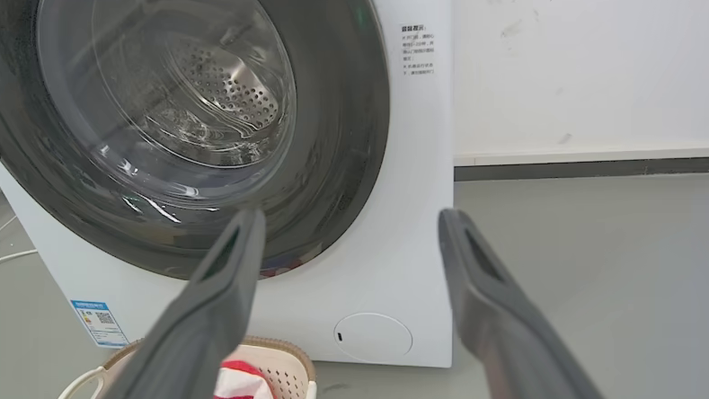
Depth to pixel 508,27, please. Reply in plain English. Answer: I'd estimate 95 cm.
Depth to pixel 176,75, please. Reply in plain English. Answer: I'd estimate 51 cm.
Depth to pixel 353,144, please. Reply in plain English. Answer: I'd estimate 43 cm.
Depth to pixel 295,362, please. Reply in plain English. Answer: I'd estimate 57 cm.
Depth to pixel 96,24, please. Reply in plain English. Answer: I'd estimate 48 cm.
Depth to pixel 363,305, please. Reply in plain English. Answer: I'd estimate 61 cm.
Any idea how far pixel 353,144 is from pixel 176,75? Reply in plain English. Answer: Straight line: 24 cm.
